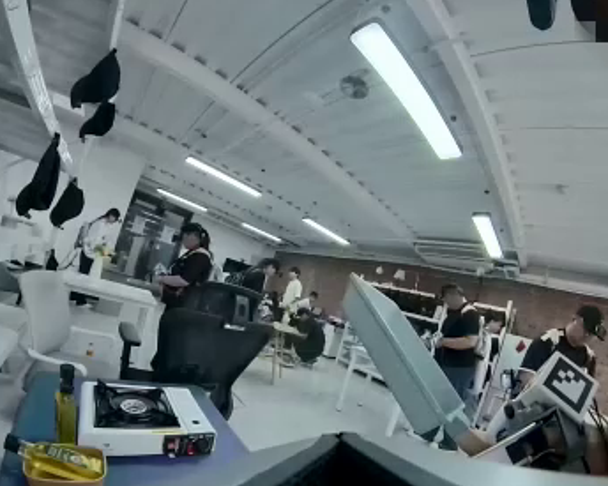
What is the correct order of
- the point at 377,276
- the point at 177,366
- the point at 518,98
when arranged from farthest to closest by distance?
the point at 377,276 > the point at 518,98 > the point at 177,366

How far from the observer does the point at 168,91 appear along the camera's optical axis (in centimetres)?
278.4

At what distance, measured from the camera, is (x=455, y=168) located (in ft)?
8.236

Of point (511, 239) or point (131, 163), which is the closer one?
point (511, 239)

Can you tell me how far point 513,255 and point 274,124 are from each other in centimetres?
369.3

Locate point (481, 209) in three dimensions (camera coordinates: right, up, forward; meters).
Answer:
(2.159, 0.494, 2.908)

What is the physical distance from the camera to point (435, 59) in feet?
5.042

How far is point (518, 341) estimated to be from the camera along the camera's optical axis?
2763mm

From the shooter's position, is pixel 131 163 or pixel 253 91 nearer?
pixel 253 91

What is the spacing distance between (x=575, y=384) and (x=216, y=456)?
0.784m

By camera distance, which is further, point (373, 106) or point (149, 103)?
point (149, 103)

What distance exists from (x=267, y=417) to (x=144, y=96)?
3.837m

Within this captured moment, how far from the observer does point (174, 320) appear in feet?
2.910

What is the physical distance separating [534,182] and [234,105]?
2.949m

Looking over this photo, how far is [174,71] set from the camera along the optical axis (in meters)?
2.186

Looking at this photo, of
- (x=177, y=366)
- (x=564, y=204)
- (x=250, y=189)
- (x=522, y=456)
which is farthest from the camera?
(x=250, y=189)

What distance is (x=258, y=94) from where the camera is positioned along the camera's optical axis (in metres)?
2.564

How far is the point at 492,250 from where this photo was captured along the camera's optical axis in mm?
2943

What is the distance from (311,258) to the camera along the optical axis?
17.011 feet

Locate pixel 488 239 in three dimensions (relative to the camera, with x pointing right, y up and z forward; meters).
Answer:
(2.176, 0.120, 2.761)

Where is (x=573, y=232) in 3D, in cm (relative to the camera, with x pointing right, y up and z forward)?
(310.6, 29.1, 226.0)

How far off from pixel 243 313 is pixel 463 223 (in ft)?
11.445

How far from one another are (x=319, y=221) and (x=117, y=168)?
3.668 m
